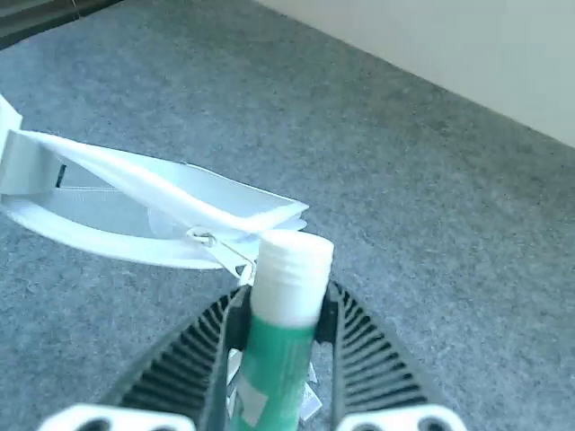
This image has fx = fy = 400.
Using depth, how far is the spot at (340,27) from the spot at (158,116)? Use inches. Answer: I'd say 10.5 in.
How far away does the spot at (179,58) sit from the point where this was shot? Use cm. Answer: It's 52.3 cm away.
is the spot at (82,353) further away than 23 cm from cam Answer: Yes
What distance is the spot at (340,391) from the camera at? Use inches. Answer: 3.3 in, roughly.
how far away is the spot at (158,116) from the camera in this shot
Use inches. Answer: About 17.9 in from the camera.
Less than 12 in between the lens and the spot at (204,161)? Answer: No
